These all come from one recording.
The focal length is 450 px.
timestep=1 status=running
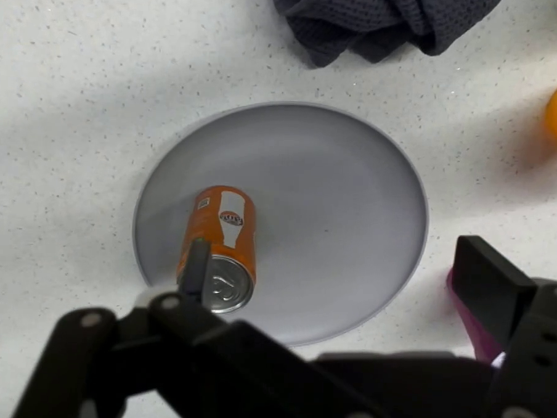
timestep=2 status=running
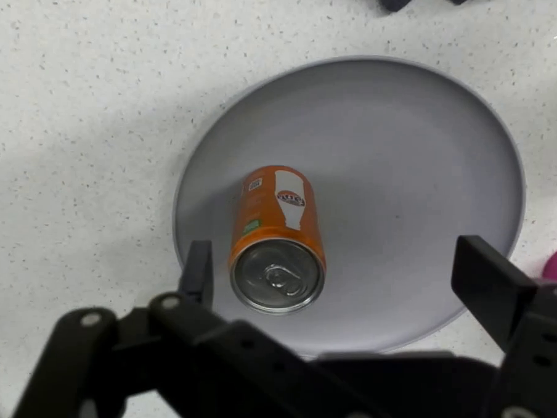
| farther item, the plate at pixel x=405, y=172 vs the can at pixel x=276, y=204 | plate |
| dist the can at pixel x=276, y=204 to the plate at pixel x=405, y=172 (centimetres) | 12.1 |
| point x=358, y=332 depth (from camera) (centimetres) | 41.5 |
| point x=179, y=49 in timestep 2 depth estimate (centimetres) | 29.4 |
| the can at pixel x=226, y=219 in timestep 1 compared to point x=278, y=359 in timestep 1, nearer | point x=278, y=359 in timestep 1 |
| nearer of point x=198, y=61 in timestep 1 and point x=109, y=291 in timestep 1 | point x=198, y=61 in timestep 1 |
